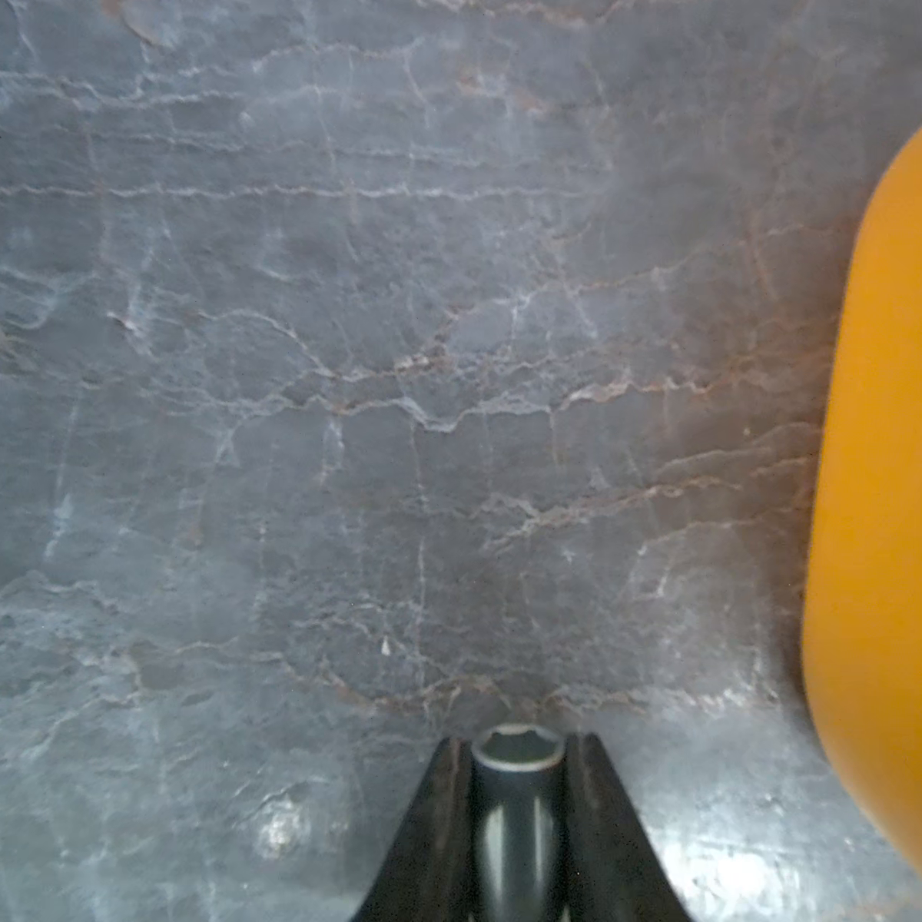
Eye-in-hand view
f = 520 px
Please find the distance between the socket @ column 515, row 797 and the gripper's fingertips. 1.9 cm.
